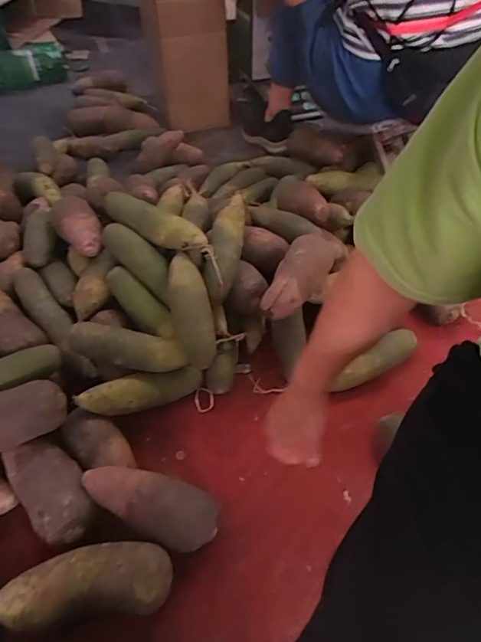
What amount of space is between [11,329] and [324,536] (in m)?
0.543

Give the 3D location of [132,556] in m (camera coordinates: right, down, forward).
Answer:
(-0.126, 0.276, 0.530)

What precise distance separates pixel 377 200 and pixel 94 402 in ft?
1.636

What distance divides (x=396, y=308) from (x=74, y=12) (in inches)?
79.96

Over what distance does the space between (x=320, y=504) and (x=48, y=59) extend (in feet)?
5.922

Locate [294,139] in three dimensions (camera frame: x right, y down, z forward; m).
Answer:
(0.143, -0.480, 1.198)

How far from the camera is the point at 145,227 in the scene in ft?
2.450

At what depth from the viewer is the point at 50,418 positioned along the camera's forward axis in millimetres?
620

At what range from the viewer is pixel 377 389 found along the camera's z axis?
29.44 inches

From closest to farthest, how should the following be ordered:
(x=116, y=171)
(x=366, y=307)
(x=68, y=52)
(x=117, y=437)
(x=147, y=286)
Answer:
(x=366, y=307) → (x=117, y=437) → (x=147, y=286) → (x=116, y=171) → (x=68, y=52)

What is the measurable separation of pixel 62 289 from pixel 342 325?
20.90 inches

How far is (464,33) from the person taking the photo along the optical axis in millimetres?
872

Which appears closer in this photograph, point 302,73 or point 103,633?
point 103,633

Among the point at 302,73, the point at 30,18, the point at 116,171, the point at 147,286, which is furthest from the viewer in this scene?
the point at 30,18

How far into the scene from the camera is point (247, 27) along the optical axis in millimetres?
1421

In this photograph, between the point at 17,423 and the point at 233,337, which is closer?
the point at 17,423

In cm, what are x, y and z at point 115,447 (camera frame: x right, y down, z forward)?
(-17.7, 17.8, 63.9)

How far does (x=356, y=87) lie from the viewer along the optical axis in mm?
965

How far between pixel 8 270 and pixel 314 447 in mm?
611

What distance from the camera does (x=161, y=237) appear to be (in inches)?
29.26

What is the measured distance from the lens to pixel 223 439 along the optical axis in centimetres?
71.1

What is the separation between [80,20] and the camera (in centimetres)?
183.4

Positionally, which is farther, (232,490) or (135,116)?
(135,116)
